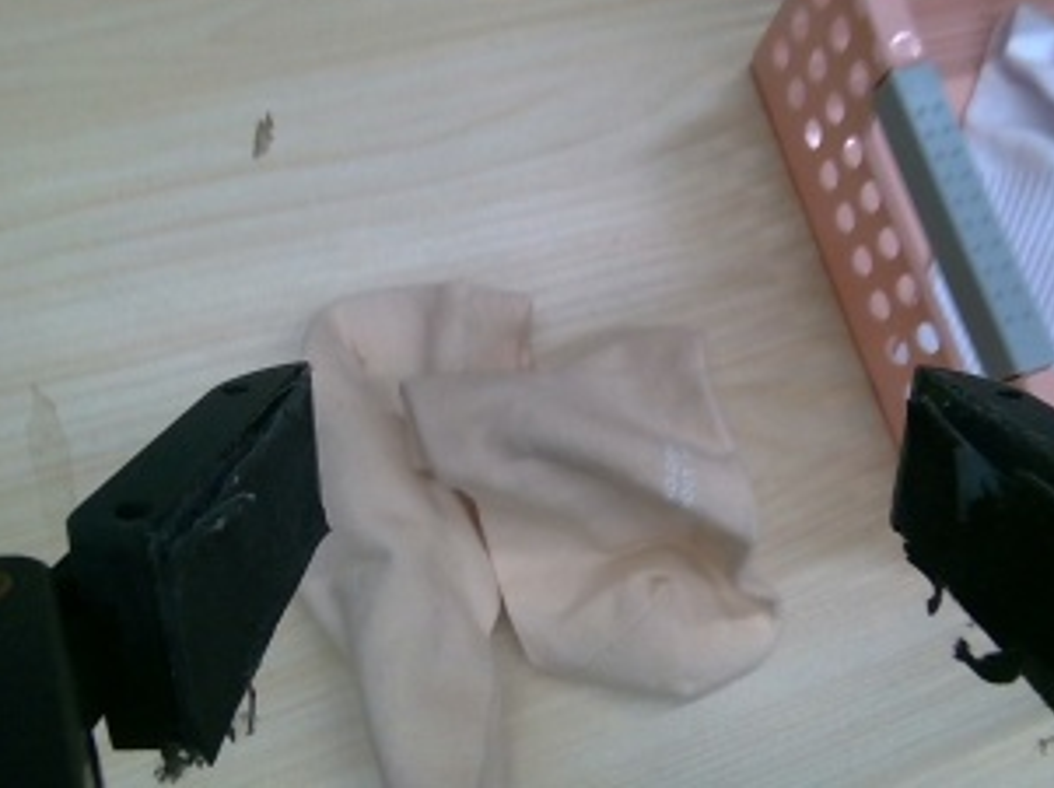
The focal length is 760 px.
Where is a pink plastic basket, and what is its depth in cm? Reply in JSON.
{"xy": [891, 8], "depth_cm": 18.6}
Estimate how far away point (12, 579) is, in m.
0.064
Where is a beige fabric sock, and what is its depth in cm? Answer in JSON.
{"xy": [586, 446], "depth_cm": 20.6}
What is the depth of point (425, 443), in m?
0.212
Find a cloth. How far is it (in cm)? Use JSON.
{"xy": [541, 488], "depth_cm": 21.1}
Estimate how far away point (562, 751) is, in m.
0.220
